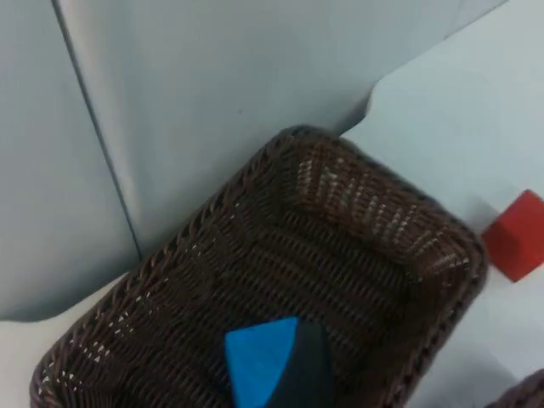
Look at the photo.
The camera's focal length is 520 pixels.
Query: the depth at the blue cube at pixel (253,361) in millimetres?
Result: 332mm
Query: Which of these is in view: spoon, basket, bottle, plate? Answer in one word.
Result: Basket
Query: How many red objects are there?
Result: There is one red object.
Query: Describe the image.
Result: A dark brown woven basket with a blue block in it sits on a white surface, with a red block to its right and a pale grey panel behind.
